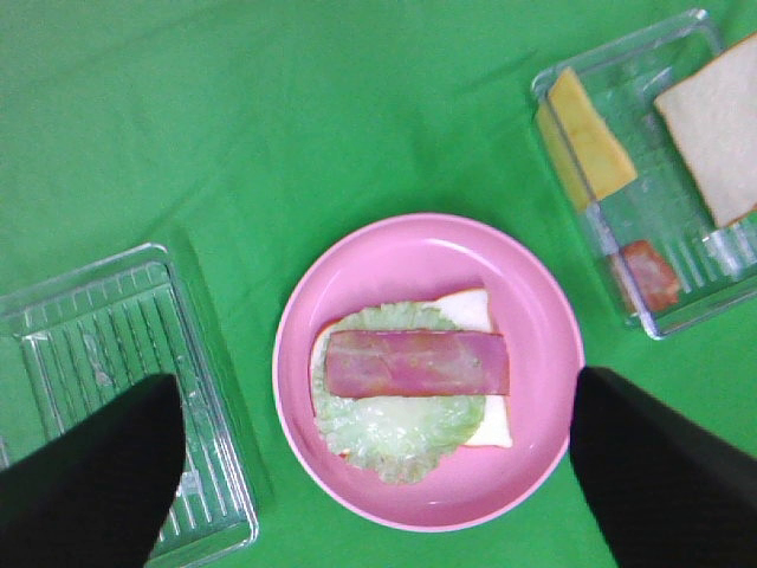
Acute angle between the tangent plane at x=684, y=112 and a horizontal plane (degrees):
76
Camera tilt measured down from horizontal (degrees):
84
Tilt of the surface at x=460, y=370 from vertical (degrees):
83
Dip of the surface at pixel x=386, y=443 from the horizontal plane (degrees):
5
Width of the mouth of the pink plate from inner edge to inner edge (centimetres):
20
